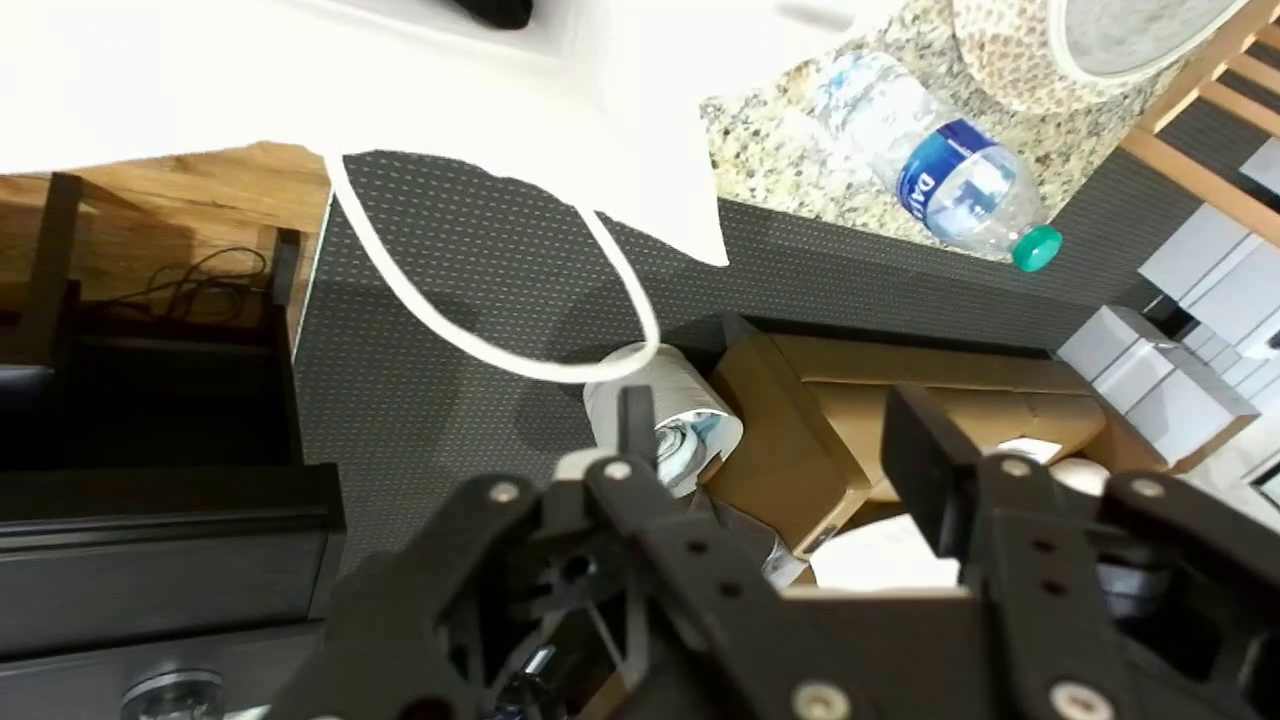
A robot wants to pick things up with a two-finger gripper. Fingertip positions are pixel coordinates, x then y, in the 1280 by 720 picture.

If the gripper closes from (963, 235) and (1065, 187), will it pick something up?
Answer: Yes

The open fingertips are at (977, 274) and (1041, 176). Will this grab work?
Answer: Yes

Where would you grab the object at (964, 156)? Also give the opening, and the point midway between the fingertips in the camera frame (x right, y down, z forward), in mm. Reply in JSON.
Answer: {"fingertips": [[970, 267], [1060, 182]], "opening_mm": 65, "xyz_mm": [215, -79, 428]}

